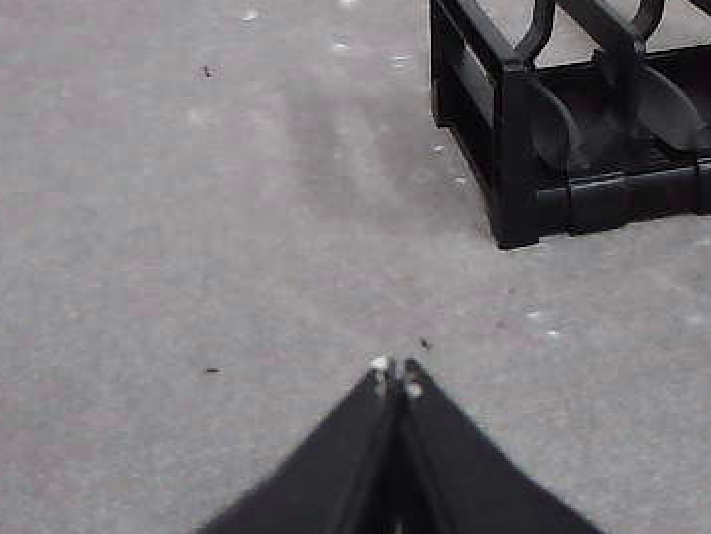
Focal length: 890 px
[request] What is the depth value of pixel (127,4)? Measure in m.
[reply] 0.599
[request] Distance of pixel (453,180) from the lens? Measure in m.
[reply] 0.395
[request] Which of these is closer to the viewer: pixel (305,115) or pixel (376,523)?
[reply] pixel (376,523)
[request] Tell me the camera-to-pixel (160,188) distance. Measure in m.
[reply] 0.405
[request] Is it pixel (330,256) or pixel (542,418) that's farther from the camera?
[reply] pixel (330,256)
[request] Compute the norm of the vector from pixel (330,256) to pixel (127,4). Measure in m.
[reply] 0.331
